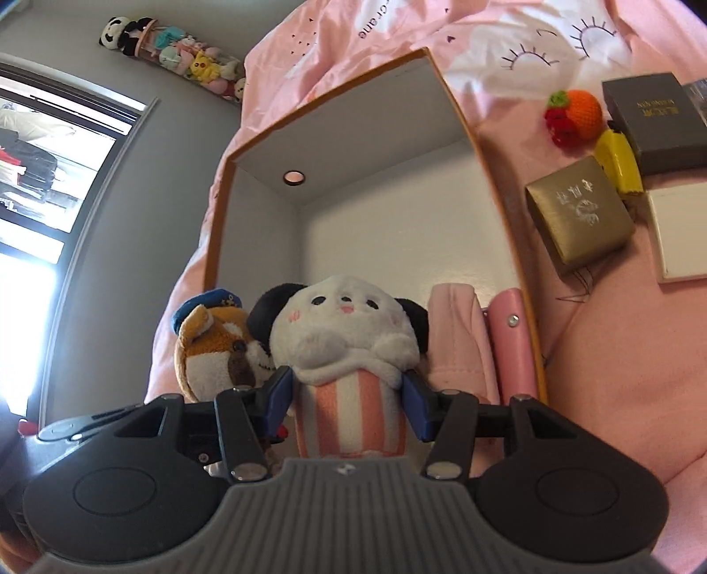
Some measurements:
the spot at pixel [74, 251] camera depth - 106.2cm
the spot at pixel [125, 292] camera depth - 122.1cm
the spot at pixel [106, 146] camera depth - 134.0cm
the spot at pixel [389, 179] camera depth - 32.3cm
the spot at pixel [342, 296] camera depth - 15.2cm
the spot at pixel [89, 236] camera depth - 112.3cm
